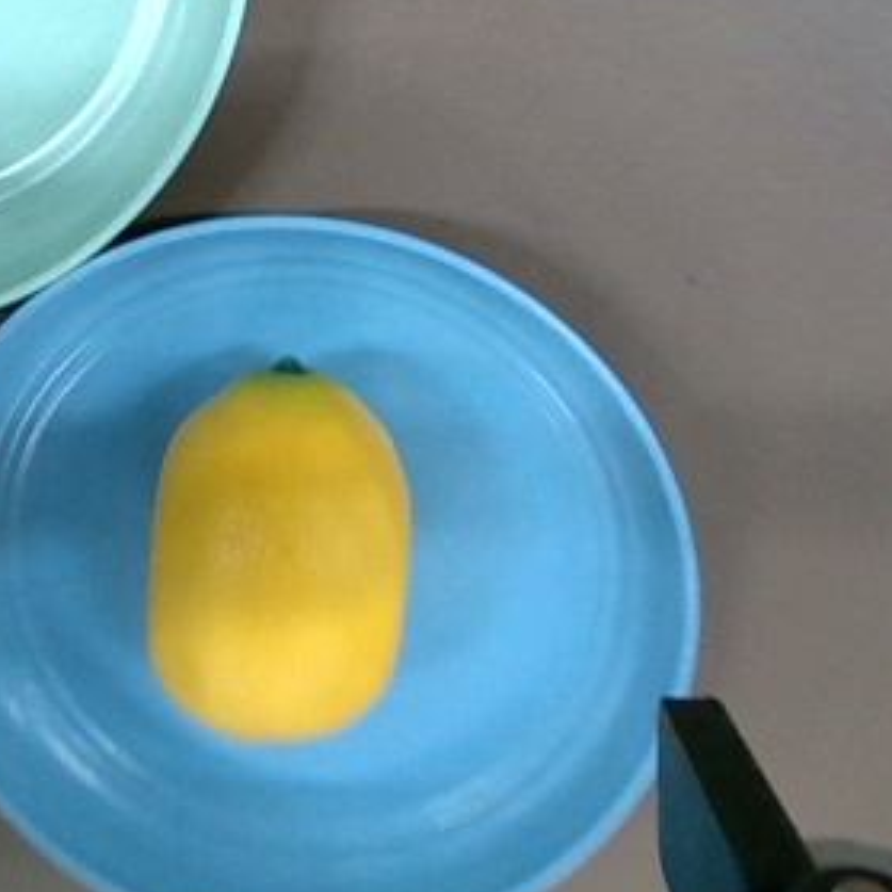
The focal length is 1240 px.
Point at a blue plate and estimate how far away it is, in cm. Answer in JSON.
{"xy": [385, 836], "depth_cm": 33.5}
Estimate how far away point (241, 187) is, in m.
0.309
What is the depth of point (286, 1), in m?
0.298
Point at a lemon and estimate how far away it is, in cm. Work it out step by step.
Location: (279, 573)
Endpoints: (267, 741), (294, 362)
Span in pixels = √((294 − 267)² + (741 − 362)²) = 380 px
Physical span ≈ 8.7 cm
Distance from the camera = focal length × physical span ÷ span in pixels = 1240 × 8.7 ÷ 380 = 28.4 cm
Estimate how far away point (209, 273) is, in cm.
30.2
